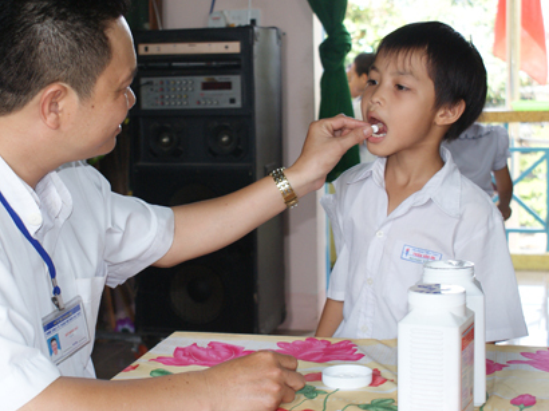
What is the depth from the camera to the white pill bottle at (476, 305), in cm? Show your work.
Edge pixels: (427, 262), (486, 401)
True size across the view ≈ 17.7 cm
Size in the image = sqrt((486 - 427)^2 + (401 - 262)^2) = 151 px
Focal length ≈ 750 px
Distance from the camera = focal length * true size / size in the image = 750 * 17.7 / 151 = 87.9 cm
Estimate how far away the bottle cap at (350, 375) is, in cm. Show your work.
Edge pixels: (321, 377), (372, 377)
True size across the view ≈ 6.8 cm
Size in the image = 372 - 321 = 51 px
Distance from the camera = focal length * true size / size in the image = 750 * 6.8 / 51 = 100.0 cm
